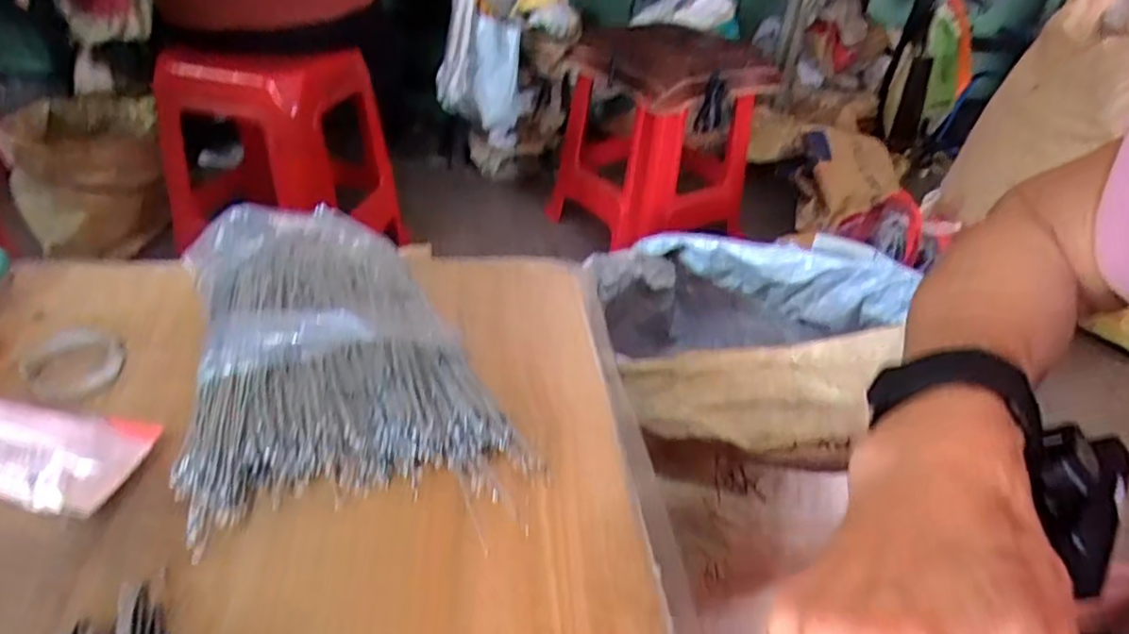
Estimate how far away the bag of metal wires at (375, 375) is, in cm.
37.1
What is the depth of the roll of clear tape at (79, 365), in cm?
36.4
